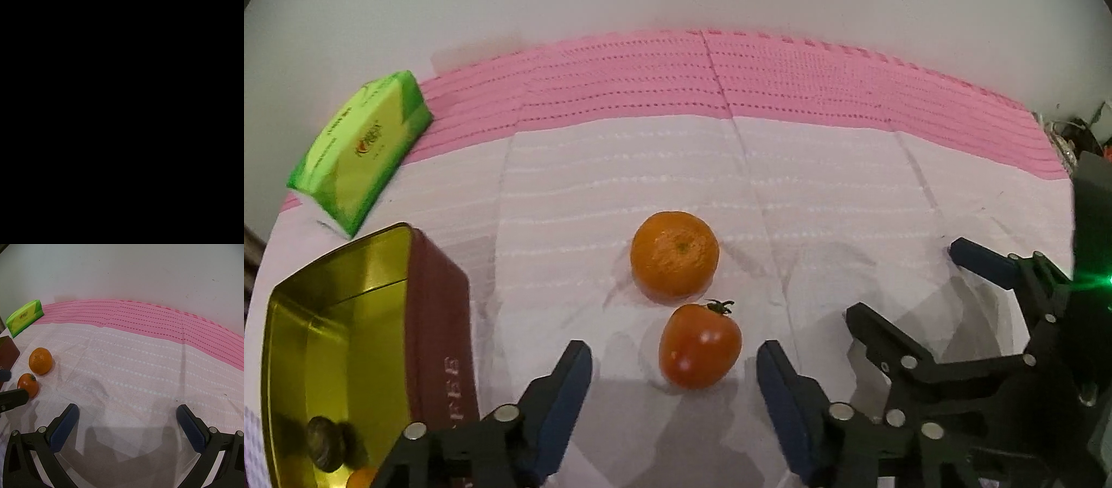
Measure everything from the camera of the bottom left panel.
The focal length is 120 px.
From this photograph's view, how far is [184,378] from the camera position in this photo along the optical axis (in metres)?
0.129

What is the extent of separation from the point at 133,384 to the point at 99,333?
11.3 cm

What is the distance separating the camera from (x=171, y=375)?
0.133 meters

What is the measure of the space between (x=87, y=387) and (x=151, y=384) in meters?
0.074

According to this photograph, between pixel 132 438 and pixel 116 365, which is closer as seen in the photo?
pixel 132 438

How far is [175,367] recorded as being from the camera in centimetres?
14.0

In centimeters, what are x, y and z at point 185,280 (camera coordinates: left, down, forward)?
(-14.7, -20.7, 19.0)

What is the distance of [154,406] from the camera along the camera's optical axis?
111 millimetres

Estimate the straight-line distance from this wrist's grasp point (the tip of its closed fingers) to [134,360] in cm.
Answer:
5.6

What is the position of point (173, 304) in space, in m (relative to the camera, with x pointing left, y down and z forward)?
(-0.133, -0.161, 0.250)

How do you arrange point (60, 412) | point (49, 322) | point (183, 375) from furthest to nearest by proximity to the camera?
1. point (49, 322)
2. point (183, 375)
3. point (60, 412)

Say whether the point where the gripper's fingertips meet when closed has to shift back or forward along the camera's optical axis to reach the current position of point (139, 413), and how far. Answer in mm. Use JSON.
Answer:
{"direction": "back", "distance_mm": 20}

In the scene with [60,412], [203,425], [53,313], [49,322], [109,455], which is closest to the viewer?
[203,425]

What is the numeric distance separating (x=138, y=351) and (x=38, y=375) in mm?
153

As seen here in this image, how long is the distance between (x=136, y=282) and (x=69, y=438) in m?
0.336

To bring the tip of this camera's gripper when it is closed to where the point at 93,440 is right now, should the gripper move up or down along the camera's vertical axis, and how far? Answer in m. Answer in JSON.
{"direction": "down", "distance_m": 0.028}

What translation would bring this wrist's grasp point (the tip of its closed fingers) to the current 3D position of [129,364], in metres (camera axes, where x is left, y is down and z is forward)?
(-0.002, -0.044, 0.019)

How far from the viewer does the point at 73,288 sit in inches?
11.76

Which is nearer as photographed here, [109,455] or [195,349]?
[109,455]

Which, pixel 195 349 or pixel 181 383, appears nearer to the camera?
pixel 181 383

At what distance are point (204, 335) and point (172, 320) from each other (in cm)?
7.4

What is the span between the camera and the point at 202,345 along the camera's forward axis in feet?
0.551

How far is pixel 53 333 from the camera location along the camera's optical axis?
207 millimetres

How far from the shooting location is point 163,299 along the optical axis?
25.1 cm

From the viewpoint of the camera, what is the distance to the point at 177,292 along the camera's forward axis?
0.221m

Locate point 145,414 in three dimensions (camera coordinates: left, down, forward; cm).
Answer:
(-2.3, 4.8, 10.6)

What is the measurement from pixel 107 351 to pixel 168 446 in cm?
13.9
